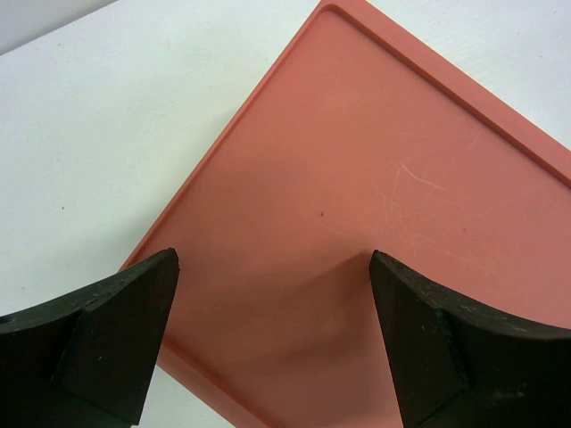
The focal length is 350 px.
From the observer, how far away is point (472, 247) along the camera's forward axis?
0.154 meters

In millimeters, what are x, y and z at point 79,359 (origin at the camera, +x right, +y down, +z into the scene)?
(-49, 34, 81)

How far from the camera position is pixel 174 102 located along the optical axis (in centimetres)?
29.9

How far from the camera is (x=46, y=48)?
304 millimetres

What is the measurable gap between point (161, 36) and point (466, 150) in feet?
0.884

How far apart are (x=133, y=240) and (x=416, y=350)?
0.267m

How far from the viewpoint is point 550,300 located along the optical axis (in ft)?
0.497

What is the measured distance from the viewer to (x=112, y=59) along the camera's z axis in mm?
301

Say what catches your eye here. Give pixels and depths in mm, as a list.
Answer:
- box (384, 178): 156 mm

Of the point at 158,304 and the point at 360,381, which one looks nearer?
the point at 158,304

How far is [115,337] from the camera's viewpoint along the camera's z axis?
3.83 inches

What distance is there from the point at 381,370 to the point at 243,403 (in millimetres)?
64

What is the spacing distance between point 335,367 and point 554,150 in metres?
0.135

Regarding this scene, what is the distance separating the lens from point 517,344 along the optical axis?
0.177 feet

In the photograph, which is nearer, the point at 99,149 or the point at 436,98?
the point at 436,98

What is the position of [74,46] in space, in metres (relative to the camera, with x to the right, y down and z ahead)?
(-0.188, -0.147, 0.303)

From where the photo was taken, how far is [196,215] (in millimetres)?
159

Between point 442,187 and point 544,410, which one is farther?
point 442,187
